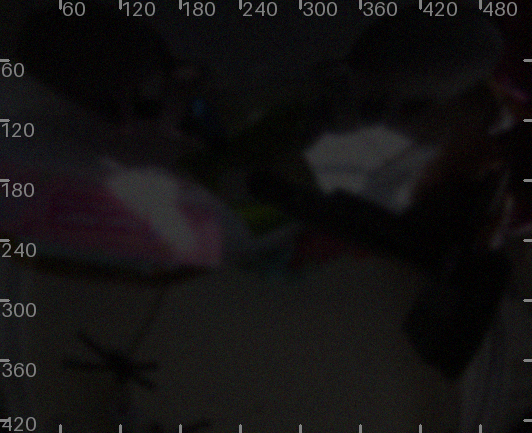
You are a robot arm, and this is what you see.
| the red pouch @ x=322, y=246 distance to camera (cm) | 41.4 |
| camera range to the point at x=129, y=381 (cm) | 38.1 |
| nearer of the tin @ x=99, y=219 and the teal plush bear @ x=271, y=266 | tin |
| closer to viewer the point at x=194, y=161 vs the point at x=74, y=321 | point at x=194, y=161 |
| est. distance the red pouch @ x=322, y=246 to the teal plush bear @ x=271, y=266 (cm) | 12.8 |
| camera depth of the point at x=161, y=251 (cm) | 24.3 |
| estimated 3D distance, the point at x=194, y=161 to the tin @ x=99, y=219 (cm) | 14.6 |
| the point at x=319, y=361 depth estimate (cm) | 56.6 |
